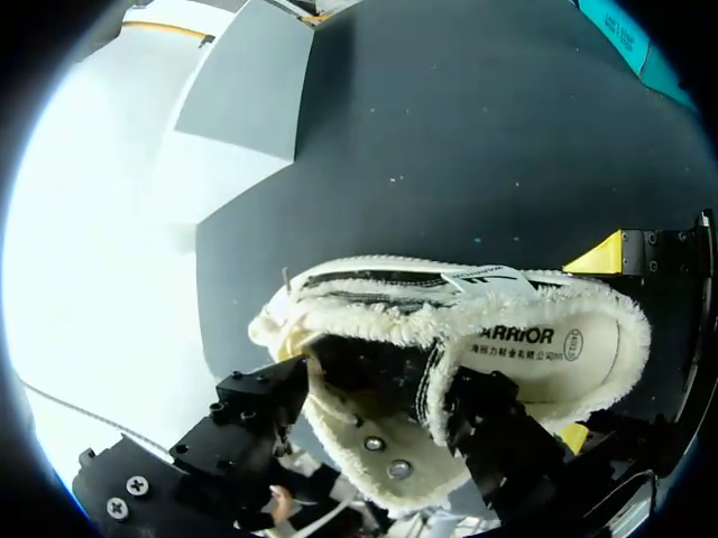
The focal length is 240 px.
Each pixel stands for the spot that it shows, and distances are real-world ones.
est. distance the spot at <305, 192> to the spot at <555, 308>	9.0 inches
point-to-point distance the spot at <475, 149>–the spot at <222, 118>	8.5 inches
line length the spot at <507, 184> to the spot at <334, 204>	5.6 inches
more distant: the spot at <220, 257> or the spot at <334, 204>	the spot at <220, 257>
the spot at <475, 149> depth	5.3 inches
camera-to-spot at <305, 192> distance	8.9 inches
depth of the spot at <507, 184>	4.9 inches
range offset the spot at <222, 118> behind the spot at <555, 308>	3.5 inches
